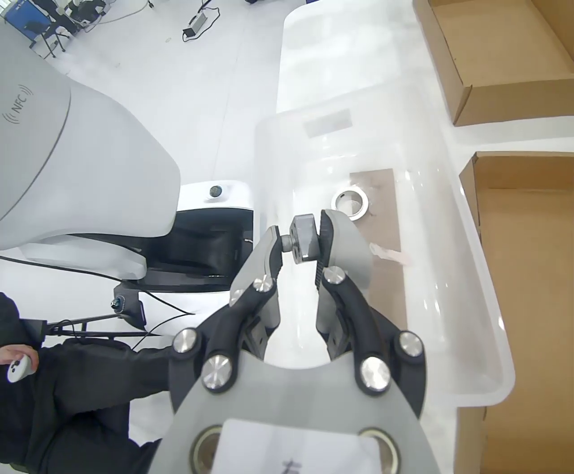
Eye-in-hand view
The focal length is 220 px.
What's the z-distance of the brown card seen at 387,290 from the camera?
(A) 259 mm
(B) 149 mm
(A)
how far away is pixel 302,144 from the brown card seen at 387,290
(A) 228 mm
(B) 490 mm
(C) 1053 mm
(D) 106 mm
(A)
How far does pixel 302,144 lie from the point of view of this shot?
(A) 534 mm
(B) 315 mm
(B)
